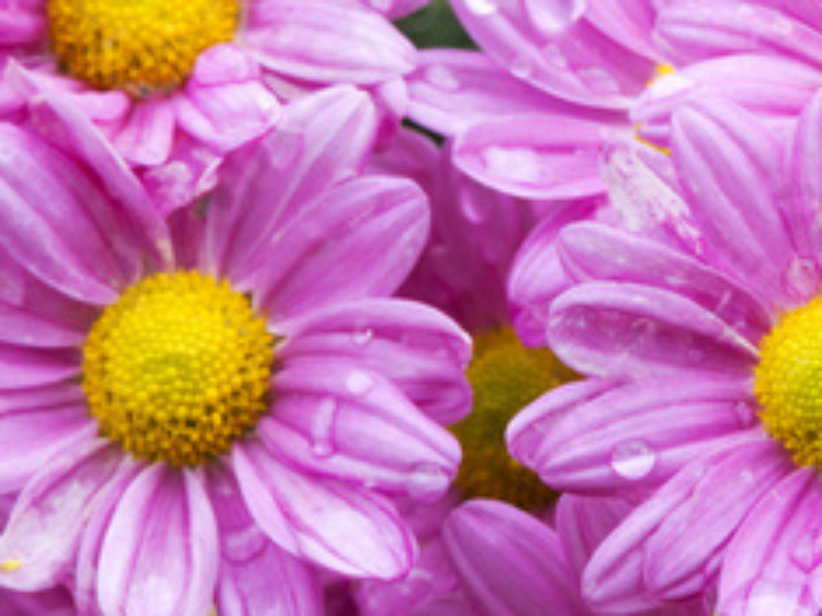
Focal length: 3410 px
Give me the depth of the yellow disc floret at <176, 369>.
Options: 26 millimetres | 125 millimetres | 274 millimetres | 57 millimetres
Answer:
274 millimetres
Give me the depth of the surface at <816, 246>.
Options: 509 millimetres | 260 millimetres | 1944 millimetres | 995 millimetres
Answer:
260 millimetres
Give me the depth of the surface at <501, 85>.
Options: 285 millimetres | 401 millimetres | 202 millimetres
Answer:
285 millimetres
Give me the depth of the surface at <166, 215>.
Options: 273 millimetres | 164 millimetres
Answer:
273 millimetres
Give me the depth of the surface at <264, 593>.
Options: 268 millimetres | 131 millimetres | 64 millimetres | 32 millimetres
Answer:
268 millimetres
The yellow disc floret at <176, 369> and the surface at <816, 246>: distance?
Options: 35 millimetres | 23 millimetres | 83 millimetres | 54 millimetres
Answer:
54 millimetres
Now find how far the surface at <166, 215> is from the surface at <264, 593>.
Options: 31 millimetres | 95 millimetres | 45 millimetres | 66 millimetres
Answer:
31 millimetres
